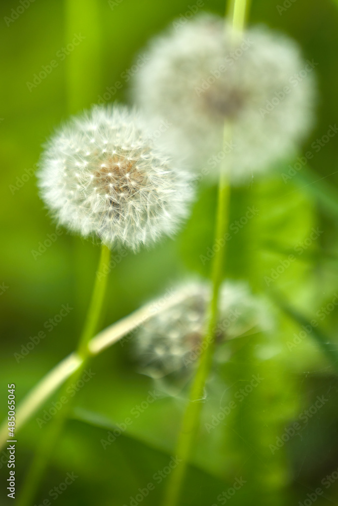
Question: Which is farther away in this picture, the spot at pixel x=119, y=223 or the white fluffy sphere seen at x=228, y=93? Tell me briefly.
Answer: That's the white fluffy sphere seen at x=228, y=93.

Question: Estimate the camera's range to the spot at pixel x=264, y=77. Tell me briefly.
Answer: 6.1 inches.

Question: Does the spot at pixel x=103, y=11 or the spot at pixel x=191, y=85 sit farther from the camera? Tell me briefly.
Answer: It's the spot at pixel x=103, y=11.

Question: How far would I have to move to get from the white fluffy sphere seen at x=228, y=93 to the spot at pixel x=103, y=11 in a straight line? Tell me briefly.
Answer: They're about 3.3 inches apart.

